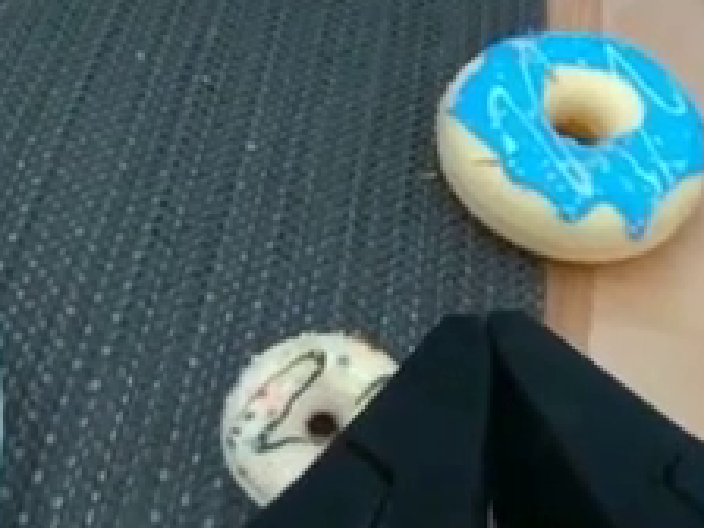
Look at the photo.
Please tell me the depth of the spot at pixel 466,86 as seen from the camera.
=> about 29.7 centimetres
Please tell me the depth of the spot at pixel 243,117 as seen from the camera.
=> about 31.9 centimetres
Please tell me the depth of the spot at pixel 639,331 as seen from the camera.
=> about 28.2 centimetres
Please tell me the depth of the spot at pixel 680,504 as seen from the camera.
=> about 6.5 centimetres
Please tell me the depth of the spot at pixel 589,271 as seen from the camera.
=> about 29.3 centimetres
